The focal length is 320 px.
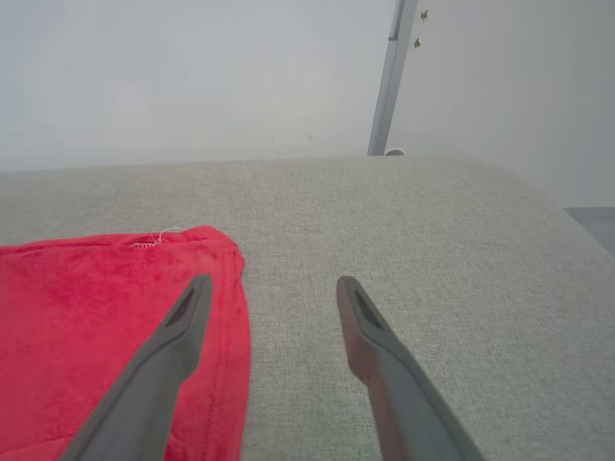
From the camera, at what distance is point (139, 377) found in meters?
0.064

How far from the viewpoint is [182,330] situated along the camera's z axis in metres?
0.078

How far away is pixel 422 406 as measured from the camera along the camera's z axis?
0.213ft

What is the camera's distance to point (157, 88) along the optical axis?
43.9 cm

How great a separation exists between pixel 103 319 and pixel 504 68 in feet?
2.380

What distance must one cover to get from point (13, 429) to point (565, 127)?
936mm

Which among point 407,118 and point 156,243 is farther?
point 407,118

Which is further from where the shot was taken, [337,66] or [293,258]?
[337,66]

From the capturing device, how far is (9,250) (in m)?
0.215

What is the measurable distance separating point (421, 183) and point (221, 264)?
8.78 inches

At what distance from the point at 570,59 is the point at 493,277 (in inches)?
24.11

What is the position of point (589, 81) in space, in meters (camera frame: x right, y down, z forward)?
(0.538, -0.286, 0.648)

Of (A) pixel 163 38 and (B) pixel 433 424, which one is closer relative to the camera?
(B) pixel 433 424

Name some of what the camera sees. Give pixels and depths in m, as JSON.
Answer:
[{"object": "pale wall", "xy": [116, 77], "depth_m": 0.418}, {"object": "garment", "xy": [53, 320], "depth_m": 0.182}, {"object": "metal post", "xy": [385, 77], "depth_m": 0.509}]

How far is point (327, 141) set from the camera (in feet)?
1.794

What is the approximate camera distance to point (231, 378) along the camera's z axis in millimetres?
167

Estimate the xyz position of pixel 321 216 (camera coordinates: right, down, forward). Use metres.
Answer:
(0.011, -0.012, 0.279)

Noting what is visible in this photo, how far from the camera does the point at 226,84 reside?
0.456 m
